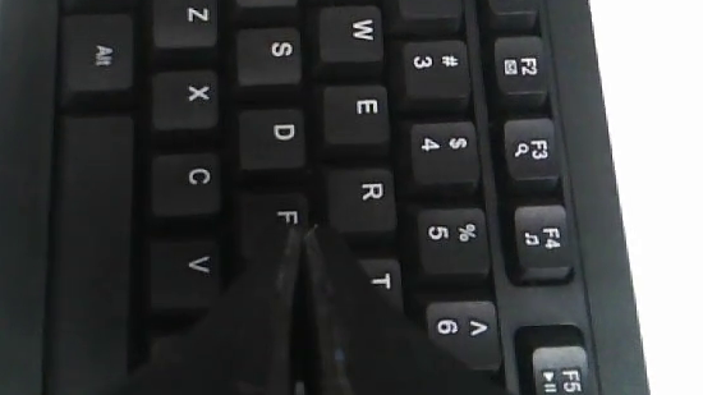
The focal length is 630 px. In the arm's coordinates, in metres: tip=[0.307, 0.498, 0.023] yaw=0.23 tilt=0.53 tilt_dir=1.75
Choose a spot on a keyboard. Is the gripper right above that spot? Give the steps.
Keyboard: at (270, 54)
Where the gripper would land: (297, 299)
Offset right in the picture ≈ -0.008 m
Offset up in the picture ≈ 0.054 m
Picture right, in the arm's axes = (cos(yaw), sin(yaw)) = (cos(0.23), sin(0.23)) = (0.974, 0.228)
Picture up, in the arm's axes = (-sin(yaw), cos(yaw)) = (-0.228, 0.974)
Move = offset right · picture right + offset up · picture up = -0.008 · (0.974, 0.228) + 0.054 · (-0.228, 0.974) = (-0.020, 0.051) m
New position = tip + move = (0.307, 0.498) + (-0.020, 0.051) = (0.287, 0.549) m
Distance to move = √((-0.020)² + 0.051²) = 0.055 m
Lined up (within 0.02 m)? 0.055 ≥ 0.02, so no
